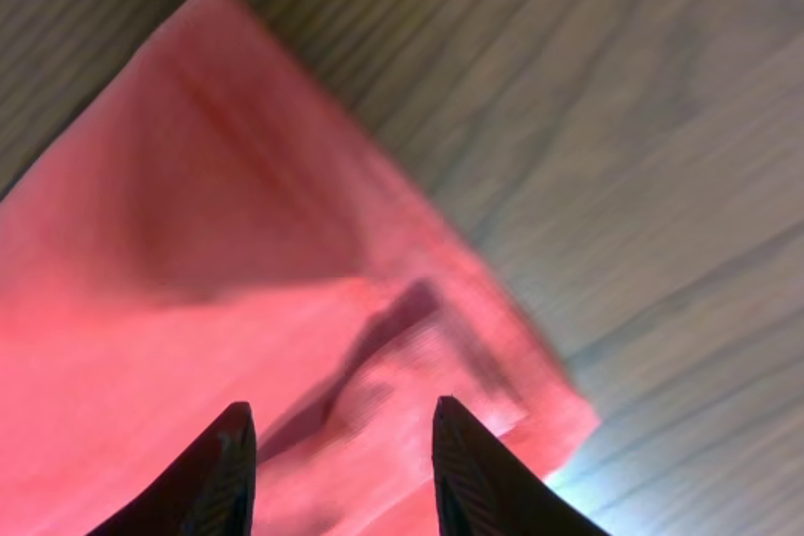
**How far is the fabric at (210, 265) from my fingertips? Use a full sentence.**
The fabric is located 6.0 cm from the end effector's fingertips.

